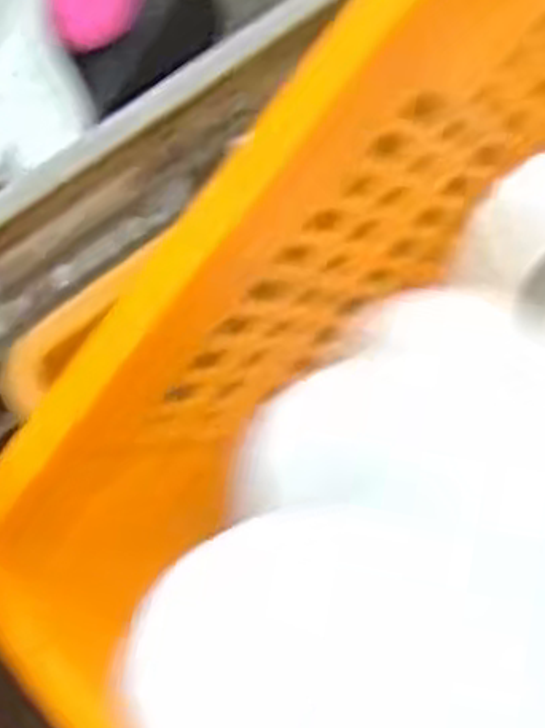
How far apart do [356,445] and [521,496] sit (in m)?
0.057

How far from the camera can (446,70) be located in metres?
0.491

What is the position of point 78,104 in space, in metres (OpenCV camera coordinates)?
(-0.153, -0.205, 0.945)

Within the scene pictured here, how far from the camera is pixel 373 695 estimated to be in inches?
13.10

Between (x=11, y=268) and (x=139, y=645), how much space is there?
48.3 centimetres

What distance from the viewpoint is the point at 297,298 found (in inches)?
21.84

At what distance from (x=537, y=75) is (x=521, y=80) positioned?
0.040 ft

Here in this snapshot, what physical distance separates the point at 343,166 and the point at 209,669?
0.220 meters

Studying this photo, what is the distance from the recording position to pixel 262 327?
1.821 feet

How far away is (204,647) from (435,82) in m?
0.263

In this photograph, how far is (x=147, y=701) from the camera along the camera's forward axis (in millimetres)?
325

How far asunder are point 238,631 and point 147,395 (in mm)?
169

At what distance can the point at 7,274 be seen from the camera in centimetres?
77.2

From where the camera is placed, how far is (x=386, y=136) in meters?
0.490

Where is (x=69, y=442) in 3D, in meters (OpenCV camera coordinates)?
(-0.080, 0.031, 0.475)

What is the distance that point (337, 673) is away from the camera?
334mm

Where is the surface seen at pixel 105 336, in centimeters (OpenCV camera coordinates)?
(-6.4, -1.0, 46.4)

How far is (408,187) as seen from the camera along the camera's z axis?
567 millimetres
